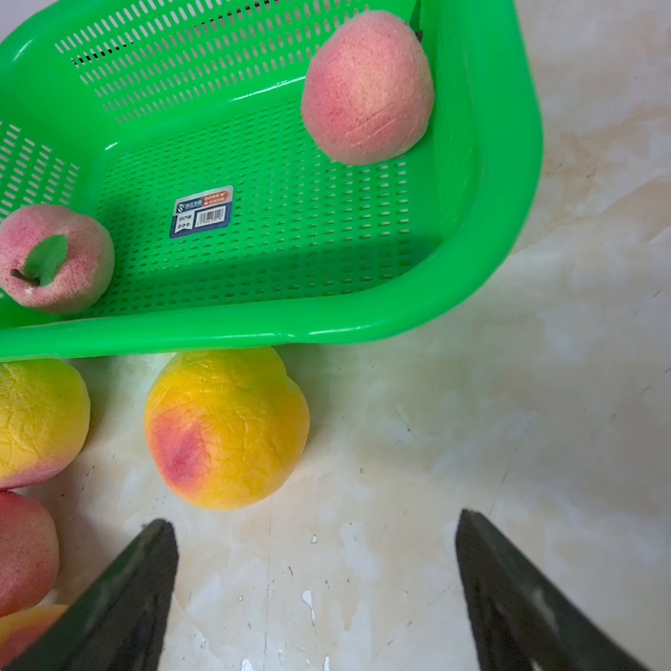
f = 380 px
### Facing the same way as the lens, would the green basket at (131, 105) be off to your left or right?
left

### In an upside-down mirrored copy of this picture, flipped only top to bottom, which half holds the part of the green basket at (131, 105): right or left?
left

